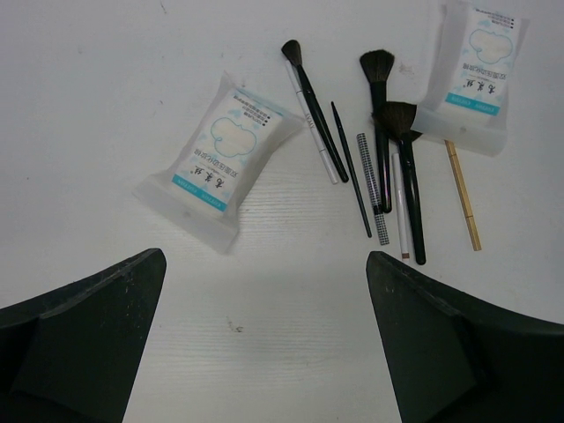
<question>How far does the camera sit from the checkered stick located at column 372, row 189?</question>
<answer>Roughly 38.5 cm</answer>
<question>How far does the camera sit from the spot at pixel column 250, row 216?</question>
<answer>Roughly 38.2 cm</answer>
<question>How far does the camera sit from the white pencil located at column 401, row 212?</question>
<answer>Roughly 38.6 cm</answer>
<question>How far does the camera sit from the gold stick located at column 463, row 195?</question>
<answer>Roughly 38.9 cm</answer>
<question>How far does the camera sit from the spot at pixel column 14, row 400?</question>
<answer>Roughly 6.8 cm</answer>
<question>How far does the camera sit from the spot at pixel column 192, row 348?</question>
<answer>Roughly 36.8 cm</answer>
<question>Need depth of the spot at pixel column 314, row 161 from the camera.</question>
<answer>Roughly 39.0 cm</answer>
